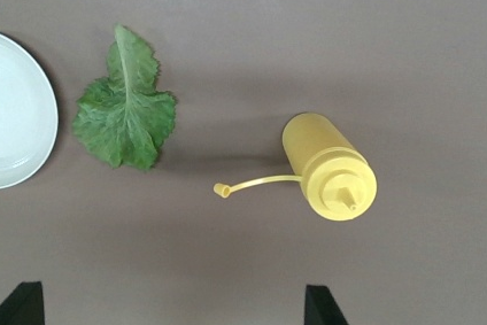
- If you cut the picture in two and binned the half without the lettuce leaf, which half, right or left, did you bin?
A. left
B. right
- B
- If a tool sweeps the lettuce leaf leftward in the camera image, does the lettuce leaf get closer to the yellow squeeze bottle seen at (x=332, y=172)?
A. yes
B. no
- B
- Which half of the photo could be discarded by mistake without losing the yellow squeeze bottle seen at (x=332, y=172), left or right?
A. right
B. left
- B
